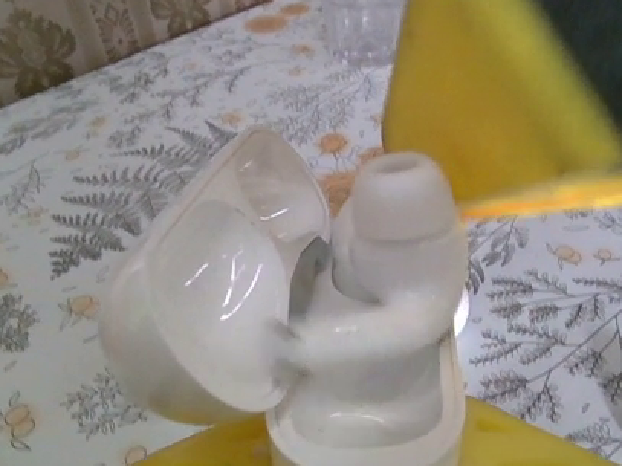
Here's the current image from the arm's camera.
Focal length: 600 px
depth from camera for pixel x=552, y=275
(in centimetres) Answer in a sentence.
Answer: The depth of pixel x=552, y=275 is 29.2 cm.
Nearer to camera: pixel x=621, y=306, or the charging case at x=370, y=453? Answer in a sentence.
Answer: Of pixel x=621, y=306 and the charging case at x=370, y=453, the lower depth value goes to the charging case at x=370, y=453.
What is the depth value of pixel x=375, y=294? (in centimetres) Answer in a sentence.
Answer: Measured from the camera, pixel x=375, y=294 is 6.3 cm away.
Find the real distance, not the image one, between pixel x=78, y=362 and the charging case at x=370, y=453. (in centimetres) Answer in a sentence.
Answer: Pixel x=78, y=362 and the charging case at x=370, y=453 are 25.1 cm apart.
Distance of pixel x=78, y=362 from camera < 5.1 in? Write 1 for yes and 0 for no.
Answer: 0
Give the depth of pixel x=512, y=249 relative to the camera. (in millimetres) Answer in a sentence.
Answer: In this image, the depth of pixel x=512, y=249 is roughly 309 mm.
